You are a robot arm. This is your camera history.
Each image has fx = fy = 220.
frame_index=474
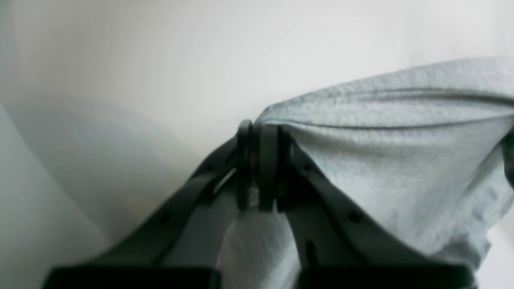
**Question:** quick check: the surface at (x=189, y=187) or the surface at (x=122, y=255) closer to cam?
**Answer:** The surface at (x=122, y=255) is closest.

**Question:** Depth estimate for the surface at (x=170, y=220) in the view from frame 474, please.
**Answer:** 2.4 in or so.

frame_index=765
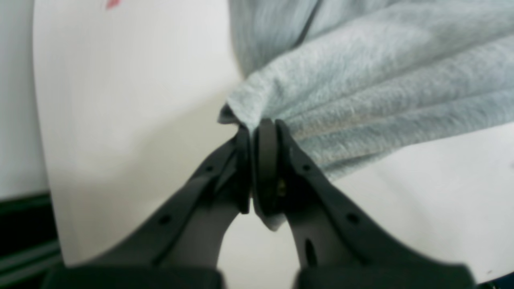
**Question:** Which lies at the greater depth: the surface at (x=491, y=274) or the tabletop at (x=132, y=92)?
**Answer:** Farther: the tabletop at (x=132, y=92)

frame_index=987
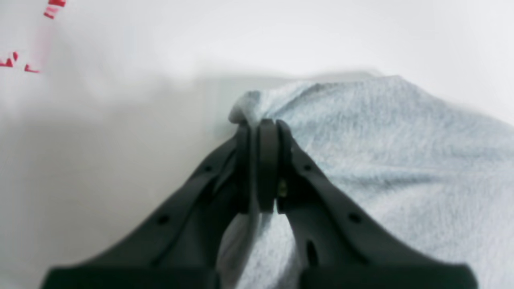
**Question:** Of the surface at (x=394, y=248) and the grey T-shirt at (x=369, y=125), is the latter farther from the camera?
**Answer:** yes

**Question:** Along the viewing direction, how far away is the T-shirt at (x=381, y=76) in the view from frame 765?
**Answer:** Looks like 6.7 in.

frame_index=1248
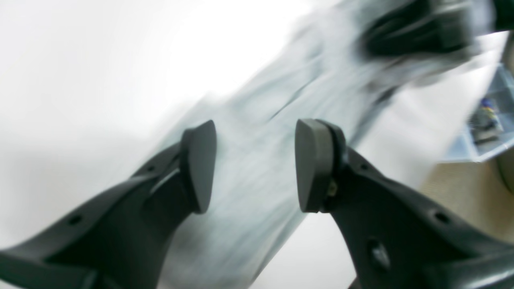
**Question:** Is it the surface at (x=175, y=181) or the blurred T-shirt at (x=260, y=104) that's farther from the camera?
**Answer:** I'd go with the blurred T-shirt at (x=260, y=104).

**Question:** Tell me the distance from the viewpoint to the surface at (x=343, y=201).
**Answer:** It's 3.4 in away.

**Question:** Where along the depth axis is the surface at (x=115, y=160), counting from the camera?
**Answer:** Around 8.5 in.

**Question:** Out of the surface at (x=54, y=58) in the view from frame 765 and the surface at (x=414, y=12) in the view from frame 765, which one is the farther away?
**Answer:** That's the surface at (x=54, y=58) in the view from frame 765.

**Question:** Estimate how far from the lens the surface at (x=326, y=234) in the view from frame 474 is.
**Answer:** Roughly 2.6 in from the viewpoint.

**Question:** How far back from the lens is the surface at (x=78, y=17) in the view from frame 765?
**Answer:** It's roughly 11.9 in from the lens.

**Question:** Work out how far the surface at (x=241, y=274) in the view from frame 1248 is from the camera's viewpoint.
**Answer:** That's 8.8 in.

